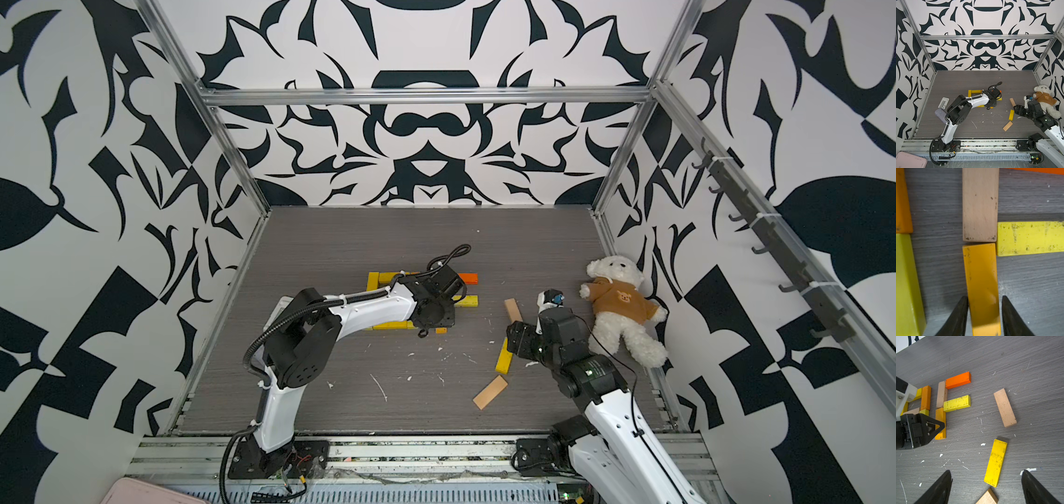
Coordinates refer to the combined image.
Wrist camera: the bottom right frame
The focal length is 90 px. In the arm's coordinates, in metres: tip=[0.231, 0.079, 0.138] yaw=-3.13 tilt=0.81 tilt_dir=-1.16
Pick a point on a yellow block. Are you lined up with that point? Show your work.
Yellow block: pixel (996, 462)
Spot straight below the gripper: (1011, 460)
Gap right in the picture ~ -0.029 m
Gap up in the picture ~ -0.005 m
Picture right, in the arm's axes = (cos(yaw), sin(yaw)) = (cos(-3.13), sin(-3.13)) = (-1.000, -0.012)
Picture up, in the arm's axes = (-sin(yaw), cos(yaw)) = (0.012, -1.000)
Move = gap right * picture right + gap up * picture up = -0.029 * (-1.000, -0.012) + (-0.005) * (0.012, -1.000) = (0.029, 0.005) m
New position = tip + move = (0.231, 0.079) + (0.029, 0.005) = (0.260, 0.084) m
Distance to move = sqrt(0.029**2 + 0.005**2) = 0.029 m
Lined up (within 0.02 m)? 0.029 >= 0.02, so no
